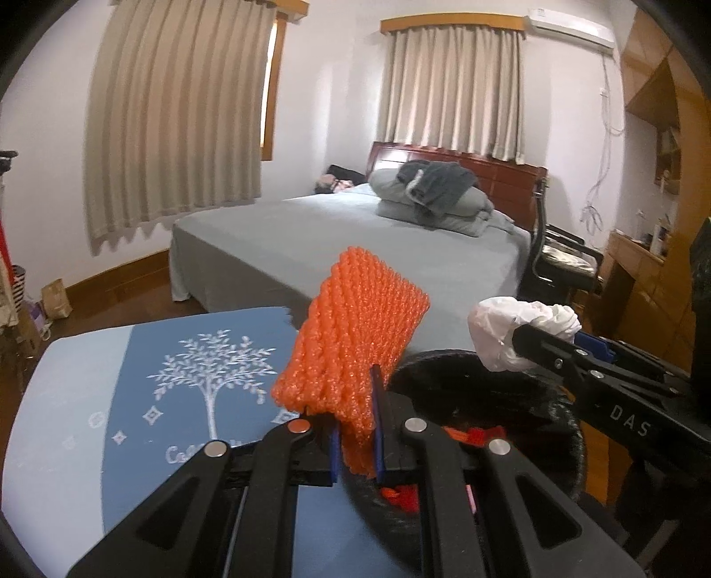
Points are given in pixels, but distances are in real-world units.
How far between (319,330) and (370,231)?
123.1 cm

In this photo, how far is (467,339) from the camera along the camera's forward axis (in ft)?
1.93

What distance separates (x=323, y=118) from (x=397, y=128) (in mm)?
852

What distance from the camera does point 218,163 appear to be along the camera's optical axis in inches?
70.03

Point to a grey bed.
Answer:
(356,240)

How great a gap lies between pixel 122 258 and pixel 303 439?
2268 millimetres

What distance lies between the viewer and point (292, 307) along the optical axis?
0.79 metres

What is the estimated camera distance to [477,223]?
144.2cm

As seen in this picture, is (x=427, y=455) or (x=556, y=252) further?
(x=556, y=252)

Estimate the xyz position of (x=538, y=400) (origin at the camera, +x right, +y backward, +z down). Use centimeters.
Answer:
(28.6, -33.5, 15.2)

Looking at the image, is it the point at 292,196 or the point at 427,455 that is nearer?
the point at 427,455

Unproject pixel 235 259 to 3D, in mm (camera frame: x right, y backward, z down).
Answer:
(-452, -950, -165)

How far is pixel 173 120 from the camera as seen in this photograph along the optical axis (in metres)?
1.32

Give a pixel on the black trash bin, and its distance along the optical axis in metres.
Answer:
(551, 400), 0.315 metres

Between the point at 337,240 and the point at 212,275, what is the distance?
60.5 cm

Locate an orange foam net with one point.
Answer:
[351,338]

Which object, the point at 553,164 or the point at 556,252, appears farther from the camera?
the point at 553,164

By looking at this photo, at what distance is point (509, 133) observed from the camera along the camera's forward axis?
1713 millimetres

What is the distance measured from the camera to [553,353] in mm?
114

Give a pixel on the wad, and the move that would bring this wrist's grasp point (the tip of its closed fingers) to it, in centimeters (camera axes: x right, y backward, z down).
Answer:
(511,329), offset (8.9, -0.6, -2.0)

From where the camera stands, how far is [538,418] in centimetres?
31.6
